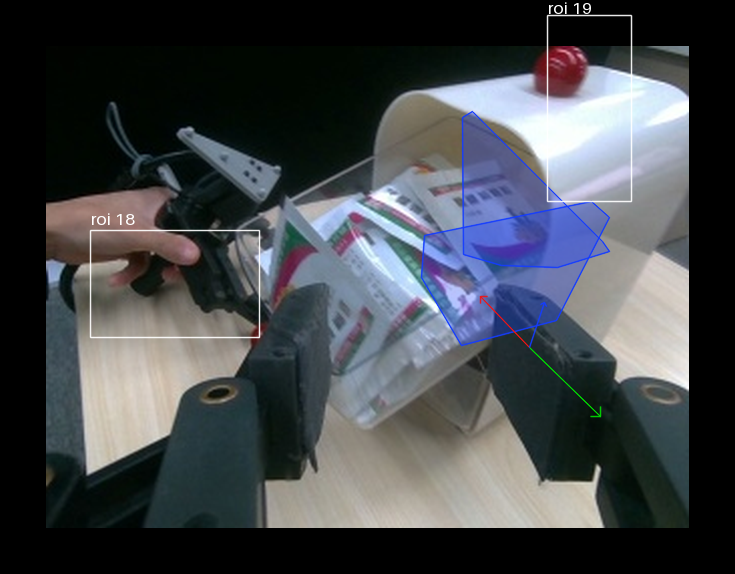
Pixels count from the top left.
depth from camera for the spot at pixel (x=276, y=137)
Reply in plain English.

The distance between the lens and the spot at pixel (x=276, y=137) is 74.7 cm.

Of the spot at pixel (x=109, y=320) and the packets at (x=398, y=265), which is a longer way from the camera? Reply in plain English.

Looking at the spot at pixel (x=109, y=320) and the packets at (x=398, y=265), the one further back is the spot at pixel (x=109, y=320).

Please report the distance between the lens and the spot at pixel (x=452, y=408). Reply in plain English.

The z-distance from the camera to the spot at pixel (x=452, y=408) is 28.2 cm.

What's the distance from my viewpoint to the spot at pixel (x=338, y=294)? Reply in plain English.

The distance from the camera to the spot at pixel (x=338, y=294) is 19.0 cm.

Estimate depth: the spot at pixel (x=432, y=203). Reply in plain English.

From where the picture was taken, the spot at pixel (x=432, y=203) is about 23.2 cm away.

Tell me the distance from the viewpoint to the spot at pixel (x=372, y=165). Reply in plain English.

The photo places the spot at pixel (x=372, y=165) at a depth of 27.3 cm.

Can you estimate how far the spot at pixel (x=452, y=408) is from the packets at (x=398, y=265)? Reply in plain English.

Between the packets at (x=398, y=265) and the spot at pixel (x=452, y=408), the distance is 11.8 cm.

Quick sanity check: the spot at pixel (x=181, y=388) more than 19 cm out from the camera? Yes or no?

yes

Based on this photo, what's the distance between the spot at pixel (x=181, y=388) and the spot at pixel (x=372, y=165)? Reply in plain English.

From the spot at pixel (x=181, y=388) to the spot at pixel (x=372, y=165) it is 21.1 cm.

